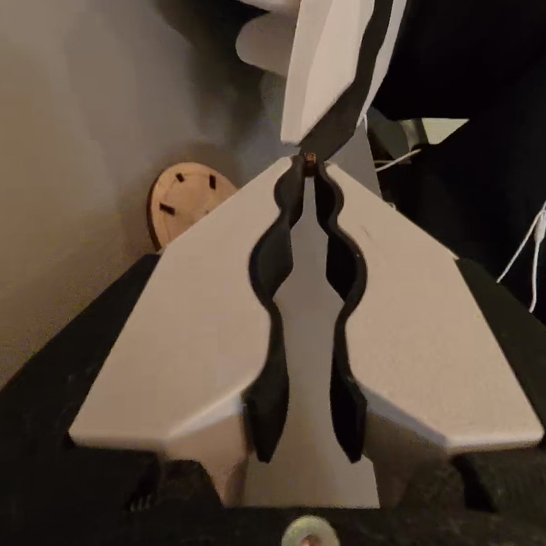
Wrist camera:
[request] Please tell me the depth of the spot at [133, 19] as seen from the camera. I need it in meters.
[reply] About 0.190 meters
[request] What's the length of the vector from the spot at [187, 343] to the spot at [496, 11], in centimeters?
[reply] About 35.9 centimeters
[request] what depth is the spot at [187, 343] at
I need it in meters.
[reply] About 0.081 meters
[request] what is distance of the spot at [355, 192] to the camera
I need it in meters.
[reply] About 0.114 meters
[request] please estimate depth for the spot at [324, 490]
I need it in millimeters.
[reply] About 186 millimeters
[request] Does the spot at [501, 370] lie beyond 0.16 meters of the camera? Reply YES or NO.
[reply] NO
